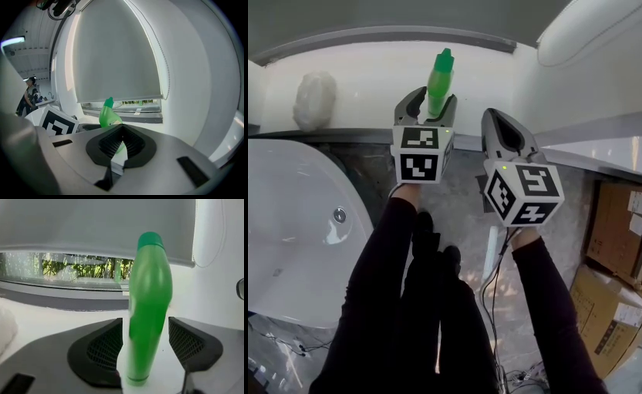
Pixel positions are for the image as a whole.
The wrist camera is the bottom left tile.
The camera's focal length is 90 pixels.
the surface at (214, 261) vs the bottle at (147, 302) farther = the surface at (214, 261)
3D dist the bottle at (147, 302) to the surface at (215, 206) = 30.3 centimeters
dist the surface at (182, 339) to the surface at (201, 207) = 33.9 centimeters
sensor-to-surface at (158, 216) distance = 15.0 centimeters
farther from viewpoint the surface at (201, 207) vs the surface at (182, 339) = the surface at (201, 207)
